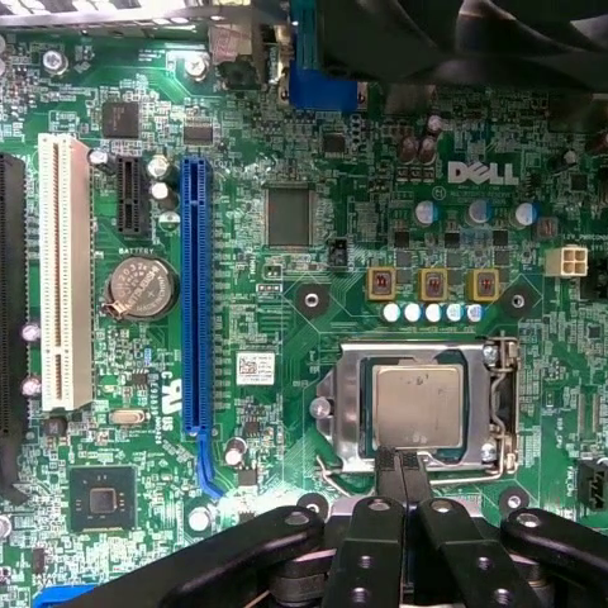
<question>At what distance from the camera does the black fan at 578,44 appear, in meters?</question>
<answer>approximately 0.122 meters</answer>
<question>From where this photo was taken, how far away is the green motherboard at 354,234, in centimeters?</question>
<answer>approximately 17.9 centimeters</answer>
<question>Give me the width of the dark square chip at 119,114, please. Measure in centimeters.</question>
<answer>approximately 1.2 centimeters</answer>
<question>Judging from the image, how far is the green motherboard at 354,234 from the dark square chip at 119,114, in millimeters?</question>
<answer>approximately 89 millimeters</answer>
